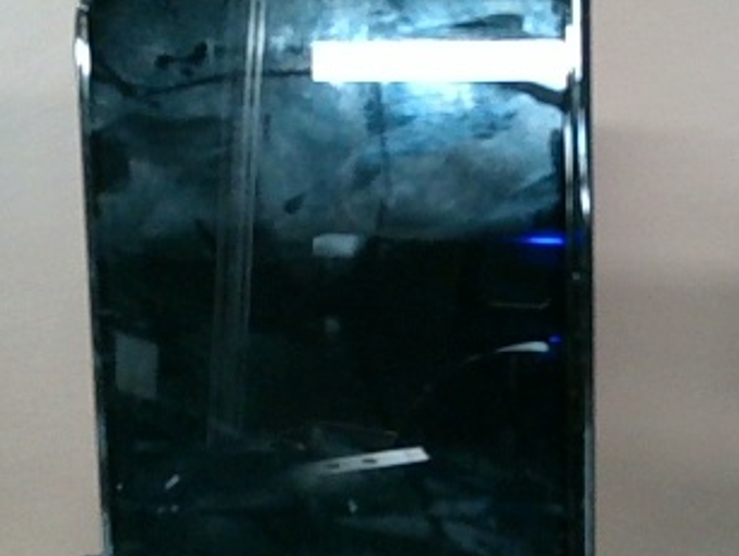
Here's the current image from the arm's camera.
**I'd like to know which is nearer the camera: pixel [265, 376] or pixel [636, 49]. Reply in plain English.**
Depth-wise, of pixel [265, 376] and pixel [636, 49], the nearer is pixel [265, 376].

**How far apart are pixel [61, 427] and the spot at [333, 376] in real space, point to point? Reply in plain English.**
The segment joining pixel [61, 427] and the spot at [333, 376] has a length of 5.5 inches.

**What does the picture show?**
A dark, glossy, smudged panel with shiny edges stands out against a plain beige background.

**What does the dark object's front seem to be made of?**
Glass or glossy plastic

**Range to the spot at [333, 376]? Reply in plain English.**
The depth at the spot at [333, 376] is 5.2 inches.

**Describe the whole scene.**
A dark, reflective rectangular object with shiny metallic-looking edges fills most of the view. Its smudged surface reflects a bright white light, a few blue glints and other pale shapes. The background on both sides is plain beige and slightly blurry.

